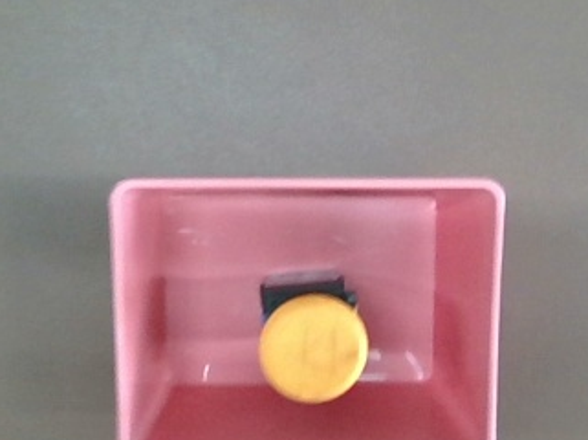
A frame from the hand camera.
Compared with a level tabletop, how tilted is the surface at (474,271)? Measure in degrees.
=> 84 deg
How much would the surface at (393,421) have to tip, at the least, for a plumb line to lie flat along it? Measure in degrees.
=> 5 deg
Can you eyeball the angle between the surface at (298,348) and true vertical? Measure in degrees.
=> 87 deg
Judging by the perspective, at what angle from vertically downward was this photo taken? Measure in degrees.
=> 6 deg
